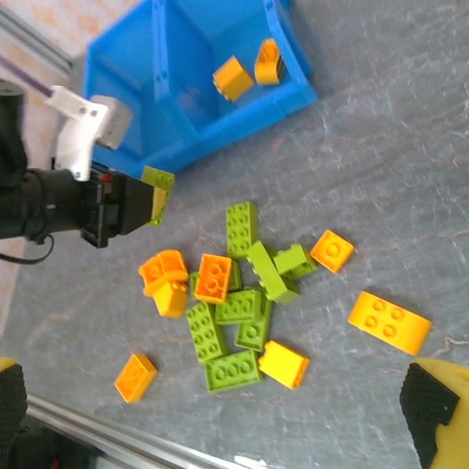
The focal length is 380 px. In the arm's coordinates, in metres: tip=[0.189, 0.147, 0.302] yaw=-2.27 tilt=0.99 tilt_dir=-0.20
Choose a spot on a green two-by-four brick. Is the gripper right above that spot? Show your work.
Green two-by-four brick: at (236, 370)
Where the gripper would land: (419, 377)
Gap right in the image ≈ -0.169 m
Gap up in the image ≈ 0.007 m
Image right, in the arm's axes = (cos(yaw), sin(yaw)) = (cos(-2.27), sin(-2.27)) = (-0.644, -0.765)
Image up, in the arm's axes = (-sin(yaw), cos(yaw)) = (0.765, -0.644)
Move = gap right * image right + gap up * image up = -0.169 * (-0.644, -0.765) + 0.007 * (0.765, -0.644) = (0.114, 0.125) m
Goal = tip + move = (0.189, 0.147) + (0.114, 0.125) = (0.303, 0.272) m
Length of the move = sqrt(0.114^2 + 0.125^2) = 0.169 m
Lined up (within 0.02 m)? 0.169 >= 0.02, so no
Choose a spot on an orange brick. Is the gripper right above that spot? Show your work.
Orange brick: at (214, 271)
Where the gripper would land: (419, 377)
Gap right in the image ≈ -0.181 m
Gap up in the image ≈ 0.112 m
Image right, in the arm's axes = (cos(yaw), sin(yaw)) = (cos(-2.27), sin(-2.27)) = (-0.644, -0.765)
Image up, in the arm's axes = (-sin(yaw), cos(yaw)) = (0.765, -0.644)
Move = gap right * image right + gap up * image up = -0.181 * (-0.644, -0.765) + 0.112 * (0.765, -0.644) = (0.202, 0.066) m
Goal = tip + move = (0.189, 0.147) + (0.202, 0.066) = (0.391, 0.213) m
Length of the move = sqrt(0.202^2 + 0.066^2) = 0.213 m
Lined up (within 0.02 m)? 0.213 >= 0.02, so no
